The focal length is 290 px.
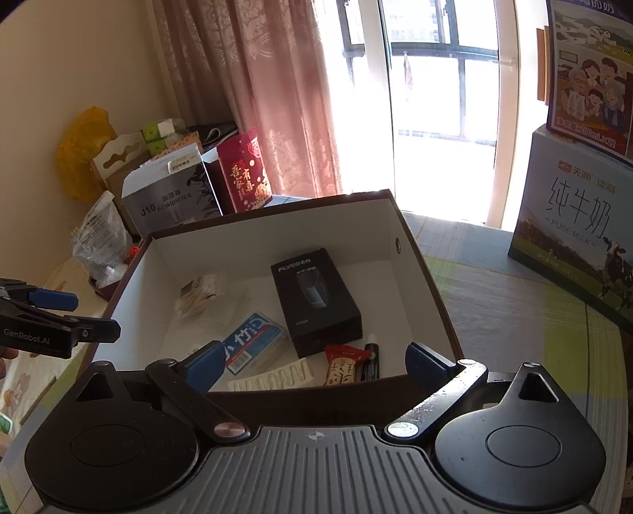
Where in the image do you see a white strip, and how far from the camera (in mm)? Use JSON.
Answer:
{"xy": [273, 380], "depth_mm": 271}

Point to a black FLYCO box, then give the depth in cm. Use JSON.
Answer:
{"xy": [317, 301], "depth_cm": 33.4}

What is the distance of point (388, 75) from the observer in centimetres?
116.8

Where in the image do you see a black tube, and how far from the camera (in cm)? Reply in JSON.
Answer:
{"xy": [370, 362], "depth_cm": 29.4}

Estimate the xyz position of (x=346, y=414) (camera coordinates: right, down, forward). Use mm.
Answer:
(24, 112, 216)

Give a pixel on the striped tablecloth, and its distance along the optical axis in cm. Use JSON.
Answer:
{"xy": [514, 316], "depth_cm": 31.5}

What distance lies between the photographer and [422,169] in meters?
1.453

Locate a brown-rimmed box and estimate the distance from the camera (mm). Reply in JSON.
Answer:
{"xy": [277, 241], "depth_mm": 396}

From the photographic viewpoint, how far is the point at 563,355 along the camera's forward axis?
0.255m

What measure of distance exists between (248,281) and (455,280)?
0.301 metres

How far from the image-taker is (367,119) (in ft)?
4.482

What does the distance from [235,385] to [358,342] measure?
5.73 inches

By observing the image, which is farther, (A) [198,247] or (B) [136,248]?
(B) [136,248]

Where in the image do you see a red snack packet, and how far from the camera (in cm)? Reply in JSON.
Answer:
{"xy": [342, 368], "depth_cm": 28.3}

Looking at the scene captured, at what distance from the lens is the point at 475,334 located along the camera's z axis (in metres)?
0.311

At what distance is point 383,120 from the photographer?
1342 millimetres

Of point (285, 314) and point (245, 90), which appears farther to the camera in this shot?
point (245, 90)

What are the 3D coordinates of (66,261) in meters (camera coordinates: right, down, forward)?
(-1.414, -0.065, 1.229)

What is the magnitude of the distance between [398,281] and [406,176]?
4.334 feet

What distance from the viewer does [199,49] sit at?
4.009 ft

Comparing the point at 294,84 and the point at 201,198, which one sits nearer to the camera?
the point at 201,198

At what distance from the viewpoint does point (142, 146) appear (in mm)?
1235

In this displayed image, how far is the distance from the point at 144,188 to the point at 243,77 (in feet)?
4.029
